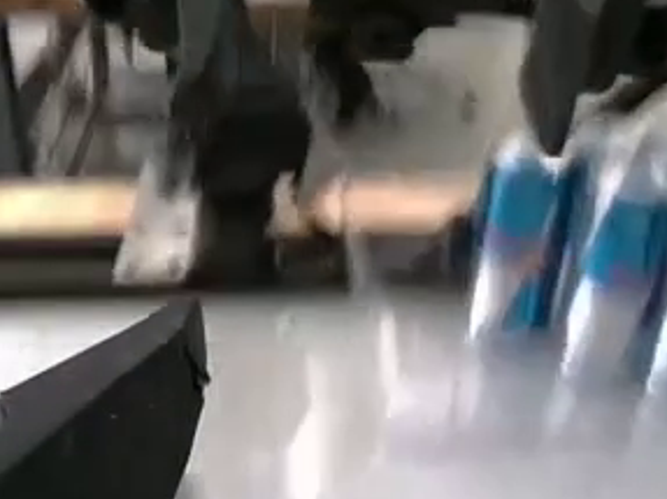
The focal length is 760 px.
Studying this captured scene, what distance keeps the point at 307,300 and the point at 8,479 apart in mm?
501

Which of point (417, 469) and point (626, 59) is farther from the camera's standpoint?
point (417, 469)

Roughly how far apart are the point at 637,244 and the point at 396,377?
0.568 feet

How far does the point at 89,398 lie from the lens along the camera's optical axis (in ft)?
0.255

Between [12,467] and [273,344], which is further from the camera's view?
[273,344]

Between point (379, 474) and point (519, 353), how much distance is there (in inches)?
5.75

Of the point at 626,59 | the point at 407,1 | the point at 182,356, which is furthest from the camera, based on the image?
the point at 407,1

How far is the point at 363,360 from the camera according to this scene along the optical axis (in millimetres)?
505

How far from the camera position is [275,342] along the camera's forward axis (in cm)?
52.1

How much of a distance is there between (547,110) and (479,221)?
0.331 metres

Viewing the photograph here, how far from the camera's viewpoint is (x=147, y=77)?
2.962 metres

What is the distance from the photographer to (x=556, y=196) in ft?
1.486

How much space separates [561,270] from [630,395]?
0.307ft

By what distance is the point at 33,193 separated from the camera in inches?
26.68

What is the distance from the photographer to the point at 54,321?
0.536 metres

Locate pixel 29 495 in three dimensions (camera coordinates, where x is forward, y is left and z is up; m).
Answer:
(0.068, 0.026, -0.021)

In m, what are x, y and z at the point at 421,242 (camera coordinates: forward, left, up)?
(0.571, -0.068, 0.006)

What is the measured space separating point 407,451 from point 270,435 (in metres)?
0.080

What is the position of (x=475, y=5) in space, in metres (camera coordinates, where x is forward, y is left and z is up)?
(0.225, -0.044, 0.075)

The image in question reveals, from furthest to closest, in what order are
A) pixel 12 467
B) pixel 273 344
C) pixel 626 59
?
pixel 273 344
pixel 626 59
pixel 12 467

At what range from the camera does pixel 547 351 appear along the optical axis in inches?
20.01

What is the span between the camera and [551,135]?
0.170 metres
